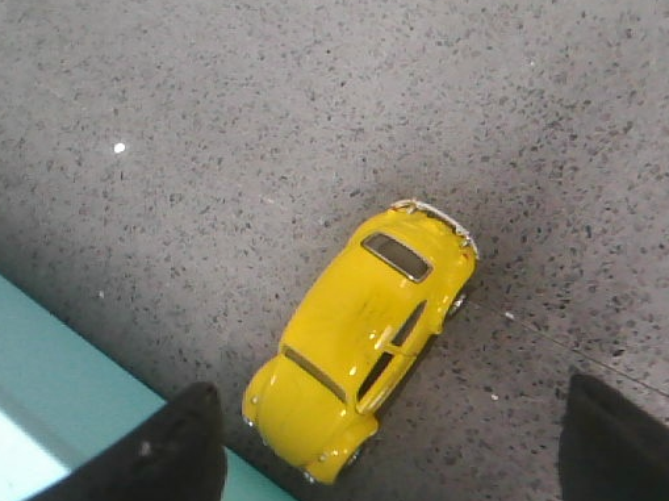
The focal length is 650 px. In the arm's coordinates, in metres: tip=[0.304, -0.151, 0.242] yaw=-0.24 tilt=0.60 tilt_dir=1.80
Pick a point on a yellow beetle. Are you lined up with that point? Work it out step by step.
Yellow beetle: pixel (387, 295)
Going straight down, the gripper lands at: (475, 422)
Offset right in the picture ≈ -0.023 m
Offset up in the picture ≈ 0.041 m
Picture right, in the arm's axes = (cos(yaw), sin(yaw)) = (cos(-0.24), sin(-0.24)) = (0.971, -0.238)
Picture up, in the arm's axes = (-sin(yaw), cos(yaw)) = (0.238, 0.971)
Move = offset right * picture right + offset up * picture up = -0.023 * (0.971, -0.238) + 0.041 * (0.238, 0.971) = (-0.013, 0.045) m
New position = tip + move = (0.304, -0.151) + (-0.013, 0.045) = (0.291, -0.106) m
Distance to move = sqrt((-0.013)^2 + 0.045^2) = 0.047 m
Lined up (within 0.02 m)? 0.047 >= 0.02, so no
